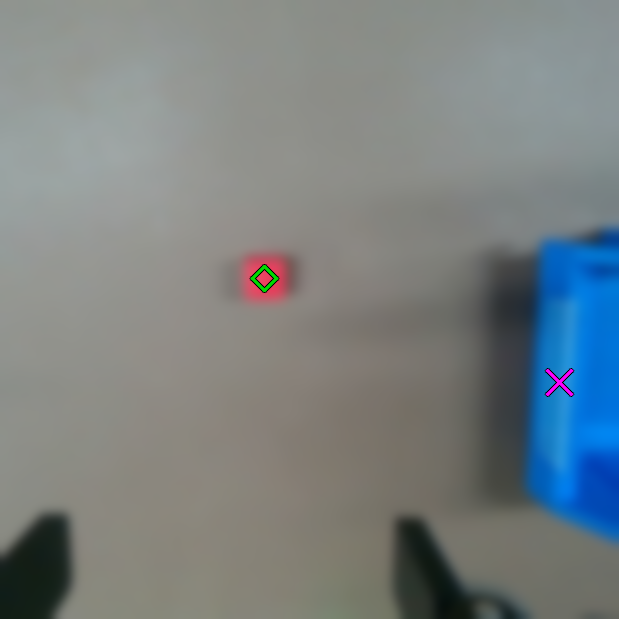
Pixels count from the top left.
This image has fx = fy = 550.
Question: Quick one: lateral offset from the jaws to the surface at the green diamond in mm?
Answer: Right by 11 mm.

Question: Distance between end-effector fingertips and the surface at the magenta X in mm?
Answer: 401 mm.

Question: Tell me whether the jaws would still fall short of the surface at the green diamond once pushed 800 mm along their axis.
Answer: No.

